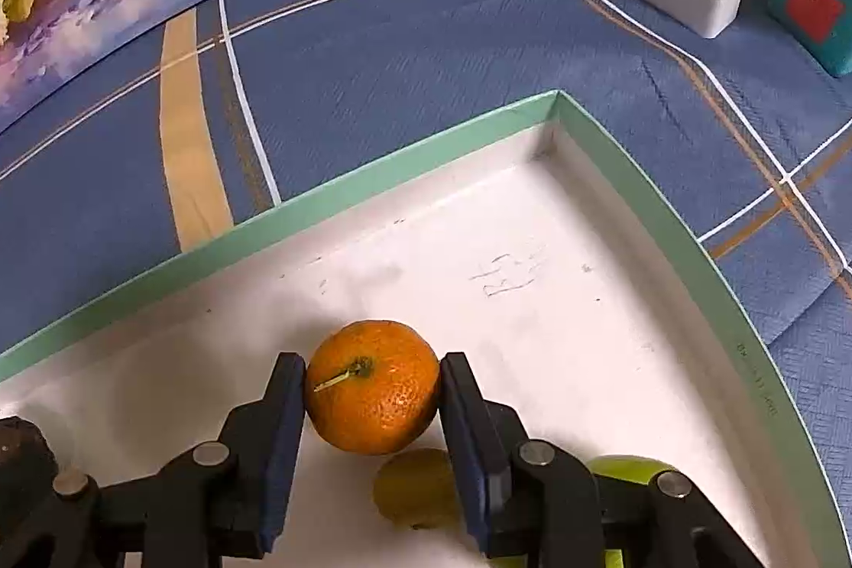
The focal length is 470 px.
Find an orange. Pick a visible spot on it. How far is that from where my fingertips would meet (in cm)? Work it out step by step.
Where the fingertips would meet: pixel (370, 374), depth ≈ 12.9 cm
Orange: pixel (370, 381), depth ≈ 10.8 cm
Ahead = object depth - fingertip depth = 10.8 - 12.9 = -2.1 cm
Right of the fingertips ≈ 0.0 cm
Down from the fingertips ≈ -0.4 cm
Straight-line distance = √(ahead² + right² + down²) = √((-2.1)² + 0.0² + (-0.4)²) = 2.1 cm
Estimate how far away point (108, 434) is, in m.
0.154
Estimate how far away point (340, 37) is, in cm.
23.0
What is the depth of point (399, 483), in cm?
11.1
